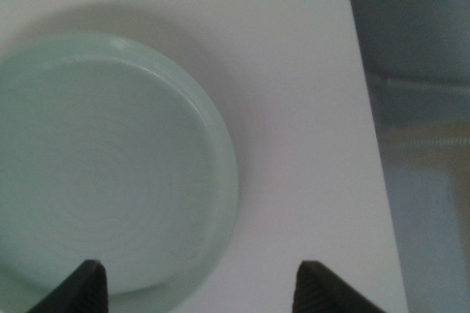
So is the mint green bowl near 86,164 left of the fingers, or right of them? Left.
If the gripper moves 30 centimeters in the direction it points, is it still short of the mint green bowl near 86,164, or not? No.
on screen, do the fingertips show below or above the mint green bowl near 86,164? Below.
